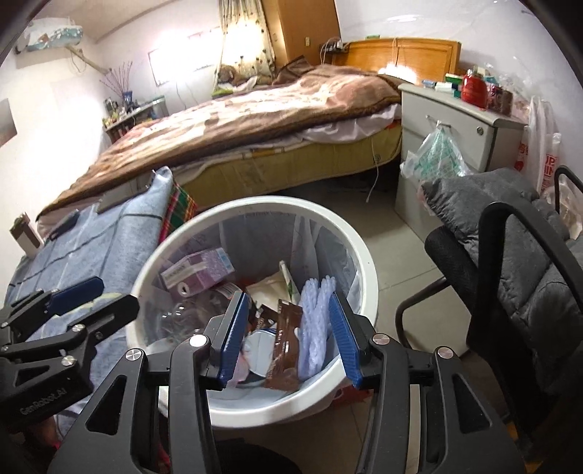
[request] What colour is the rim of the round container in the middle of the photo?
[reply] The rim is white.
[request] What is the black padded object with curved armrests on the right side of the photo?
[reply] It is a chair.
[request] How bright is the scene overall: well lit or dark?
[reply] Well lit.
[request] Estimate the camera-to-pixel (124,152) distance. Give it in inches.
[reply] Pixel (124,152) sits 40.0 inches from the camera.
